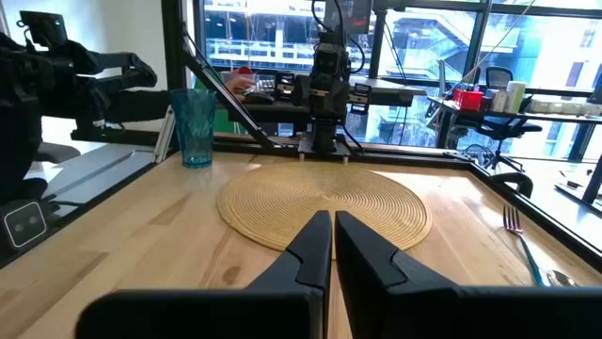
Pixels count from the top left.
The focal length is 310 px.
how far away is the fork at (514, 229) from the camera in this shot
48.7 cm
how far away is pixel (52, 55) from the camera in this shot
63.8 cm
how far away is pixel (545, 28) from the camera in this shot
318.3 cm
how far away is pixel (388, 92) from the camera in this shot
113.0 cm
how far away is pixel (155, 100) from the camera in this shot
78.7 cm
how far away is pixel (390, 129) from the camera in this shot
327.4 cm
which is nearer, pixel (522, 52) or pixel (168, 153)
Pixel (168, 153)
